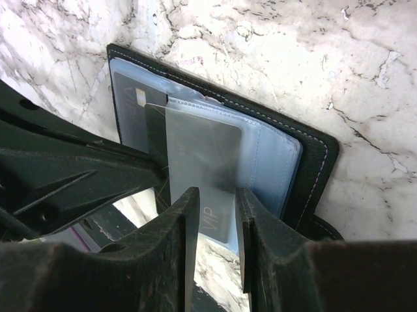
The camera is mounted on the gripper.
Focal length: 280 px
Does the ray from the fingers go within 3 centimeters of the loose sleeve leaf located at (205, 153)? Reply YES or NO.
YES
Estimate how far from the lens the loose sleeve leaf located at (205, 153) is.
15.2 centimeters
